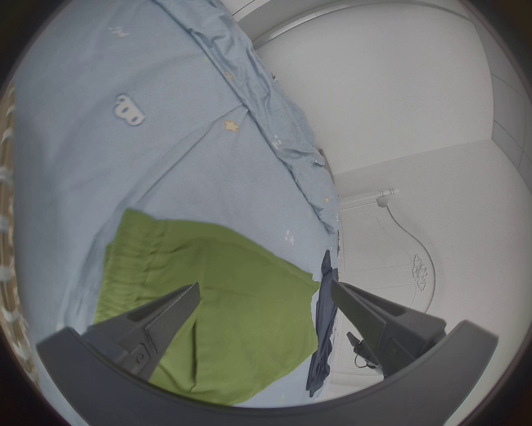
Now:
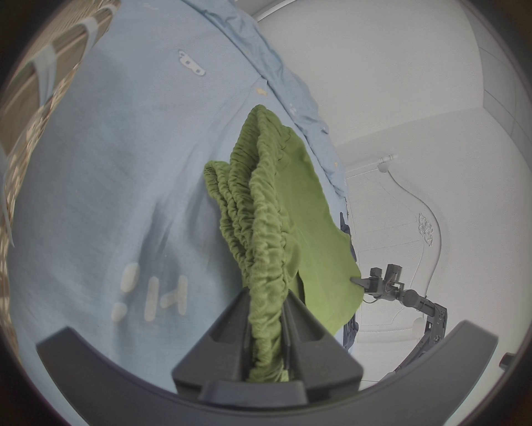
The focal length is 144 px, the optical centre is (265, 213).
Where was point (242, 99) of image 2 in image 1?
[189, 145]
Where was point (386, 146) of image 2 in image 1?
[388, 179]
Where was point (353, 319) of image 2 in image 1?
[325, 363]
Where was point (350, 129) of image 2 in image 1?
[352, 158]
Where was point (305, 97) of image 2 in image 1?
[297, 127]
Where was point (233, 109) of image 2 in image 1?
[165, 165]
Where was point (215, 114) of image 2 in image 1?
[133, 180]
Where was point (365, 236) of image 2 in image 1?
[354, 275]
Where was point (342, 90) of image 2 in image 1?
[346, 118]
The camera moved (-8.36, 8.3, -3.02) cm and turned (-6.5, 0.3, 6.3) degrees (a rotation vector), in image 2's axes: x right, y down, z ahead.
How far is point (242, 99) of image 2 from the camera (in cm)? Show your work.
Same point in image 1: (189, 145)
Lens distortion: too large to triangulate
Depth by eye ≈ 19.8 cm
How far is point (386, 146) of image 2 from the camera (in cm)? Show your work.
Same point in image 1: (388, 179)
Lens distortion: too large to triangulate
Depth by eye ≈ 109.4 cm
